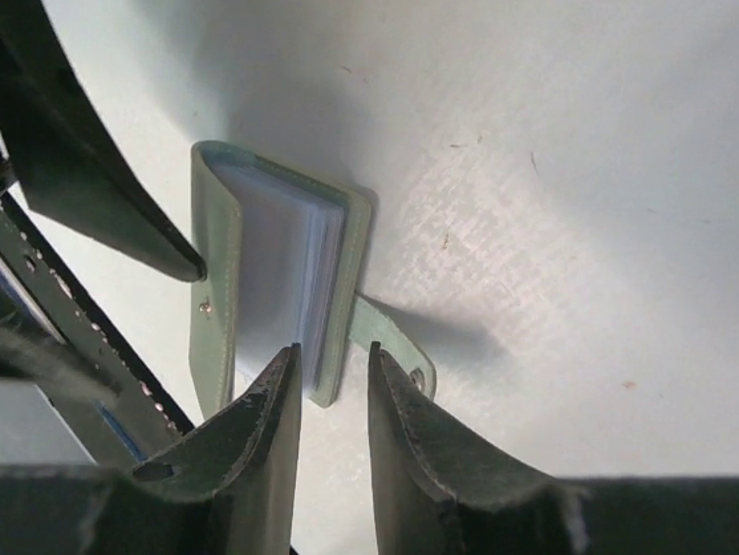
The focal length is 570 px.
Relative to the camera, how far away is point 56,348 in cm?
16.4

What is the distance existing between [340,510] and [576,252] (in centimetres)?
18.4

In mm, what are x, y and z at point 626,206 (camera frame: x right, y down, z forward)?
(74, -20, 170)

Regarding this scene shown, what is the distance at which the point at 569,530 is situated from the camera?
0.032 m

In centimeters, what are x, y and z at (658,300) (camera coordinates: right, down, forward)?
(8.6, 0.7, 17.4)

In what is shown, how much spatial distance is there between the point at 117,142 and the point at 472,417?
215 mm

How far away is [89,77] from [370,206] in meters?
0.170

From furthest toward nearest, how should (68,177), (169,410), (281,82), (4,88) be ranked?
(169,410) > (281,82) > (68,177) > (4,88)

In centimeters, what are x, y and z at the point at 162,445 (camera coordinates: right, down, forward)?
(-13.5, 10.9, 36.1)

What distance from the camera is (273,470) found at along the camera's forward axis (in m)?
0.082

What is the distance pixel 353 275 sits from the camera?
0.227 meters

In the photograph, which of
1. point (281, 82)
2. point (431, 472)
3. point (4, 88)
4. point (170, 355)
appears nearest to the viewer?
point (431, 472)

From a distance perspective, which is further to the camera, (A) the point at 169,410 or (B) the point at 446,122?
(A) the point at 169,410

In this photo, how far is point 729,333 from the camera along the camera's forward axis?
167 mm

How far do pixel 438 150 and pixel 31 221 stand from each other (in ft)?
0.965

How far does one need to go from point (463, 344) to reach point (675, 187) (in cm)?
8.8

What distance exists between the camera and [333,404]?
264 mm

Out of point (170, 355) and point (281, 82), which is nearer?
point (281, 82)

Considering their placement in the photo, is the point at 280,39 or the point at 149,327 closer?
the point at 280,39

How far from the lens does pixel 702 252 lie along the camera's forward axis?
0.537ft

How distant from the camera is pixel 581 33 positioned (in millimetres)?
161

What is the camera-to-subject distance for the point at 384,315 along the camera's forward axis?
0.750 ft

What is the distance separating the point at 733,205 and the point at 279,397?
0.429ft
